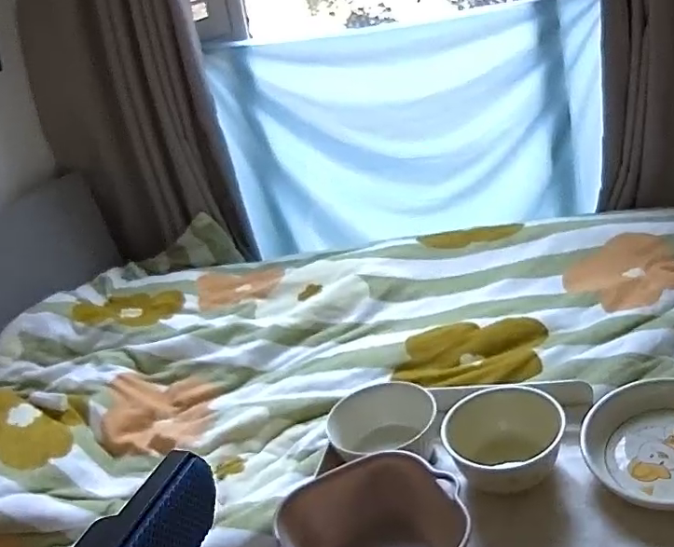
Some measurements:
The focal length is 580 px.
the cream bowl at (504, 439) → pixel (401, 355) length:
50.5 cm
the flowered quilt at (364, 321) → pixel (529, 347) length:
36.4 cm
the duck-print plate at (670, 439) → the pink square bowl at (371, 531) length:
30.7 cm
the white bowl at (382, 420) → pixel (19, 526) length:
65.8 cm
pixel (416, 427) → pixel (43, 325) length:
101.1 cm
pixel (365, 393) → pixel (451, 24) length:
123.2 cm
